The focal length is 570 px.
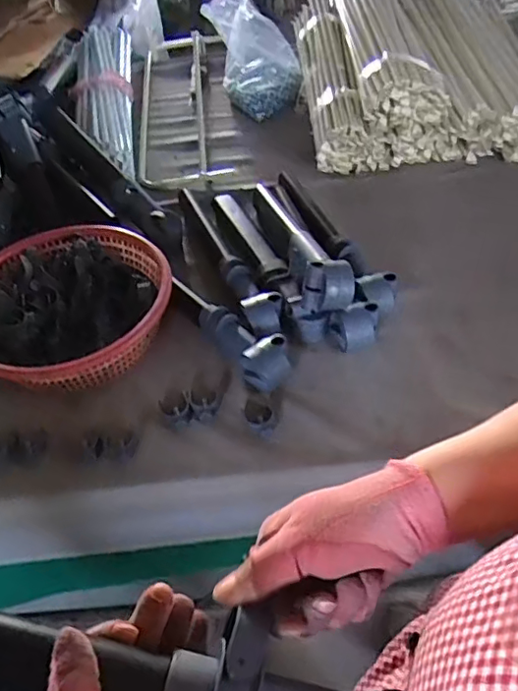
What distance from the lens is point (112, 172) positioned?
1052 mm

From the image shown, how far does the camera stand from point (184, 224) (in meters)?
1.05

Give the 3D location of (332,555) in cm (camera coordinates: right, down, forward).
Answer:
(4.2, 11.9, 31.3)

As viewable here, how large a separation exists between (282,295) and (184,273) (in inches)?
9.37

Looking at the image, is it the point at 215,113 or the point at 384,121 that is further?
the point at 215,113

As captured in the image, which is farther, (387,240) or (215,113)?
(215,113)

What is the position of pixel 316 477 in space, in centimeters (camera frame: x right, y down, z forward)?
(7.4, 16.7, 70.8)

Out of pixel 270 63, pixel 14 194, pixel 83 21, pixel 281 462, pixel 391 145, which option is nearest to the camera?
pixel 281 462

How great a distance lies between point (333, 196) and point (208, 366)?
1.546ft

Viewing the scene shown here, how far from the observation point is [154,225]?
3.286ft

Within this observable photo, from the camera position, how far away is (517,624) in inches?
8.04

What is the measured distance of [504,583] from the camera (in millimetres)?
228

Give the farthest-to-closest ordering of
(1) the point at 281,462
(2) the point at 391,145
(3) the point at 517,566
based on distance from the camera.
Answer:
(2) the point at 391,145
(1) the point at 281,462
(3) the point at 517,566

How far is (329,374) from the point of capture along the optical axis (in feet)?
2.62

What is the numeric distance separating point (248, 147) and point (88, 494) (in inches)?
33.68

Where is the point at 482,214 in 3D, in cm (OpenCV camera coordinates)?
(42.3, -24.7, 107.6)

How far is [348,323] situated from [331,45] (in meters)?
0.82

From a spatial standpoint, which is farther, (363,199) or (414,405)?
(363,199)

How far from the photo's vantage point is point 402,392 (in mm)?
780

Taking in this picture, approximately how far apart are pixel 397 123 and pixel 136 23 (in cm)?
88.3

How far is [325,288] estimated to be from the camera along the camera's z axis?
0.77 metres

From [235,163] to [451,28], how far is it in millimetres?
643

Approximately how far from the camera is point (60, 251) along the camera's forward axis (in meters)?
0.90
